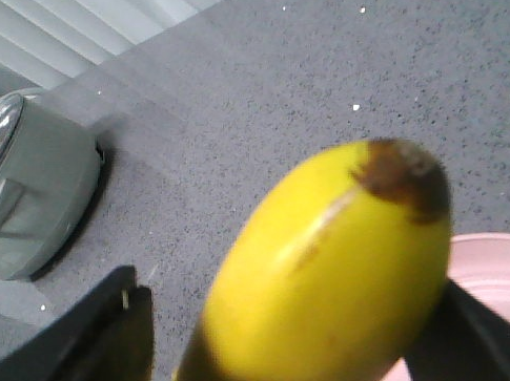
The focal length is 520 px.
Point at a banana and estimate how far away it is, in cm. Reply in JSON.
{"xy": [329, 282], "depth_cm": 8.4}
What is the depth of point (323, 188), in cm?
8.6
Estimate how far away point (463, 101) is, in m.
0.358
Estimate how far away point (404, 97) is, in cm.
40.0
